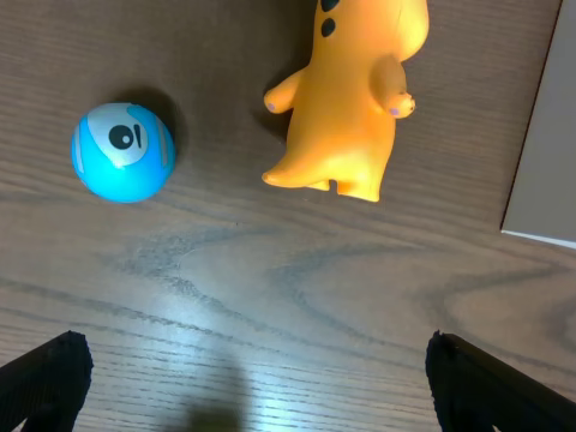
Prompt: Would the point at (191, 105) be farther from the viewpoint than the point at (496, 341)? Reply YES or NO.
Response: NO

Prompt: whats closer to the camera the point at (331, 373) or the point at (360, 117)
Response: the point at (360, 117)

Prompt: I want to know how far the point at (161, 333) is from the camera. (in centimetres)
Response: 26.9 centimeters

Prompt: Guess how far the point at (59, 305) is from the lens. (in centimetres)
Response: 25.7 centimeters

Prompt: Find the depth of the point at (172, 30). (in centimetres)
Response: 25.4 centimeters

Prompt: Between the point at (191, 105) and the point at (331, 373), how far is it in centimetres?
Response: 21.6 centimeters

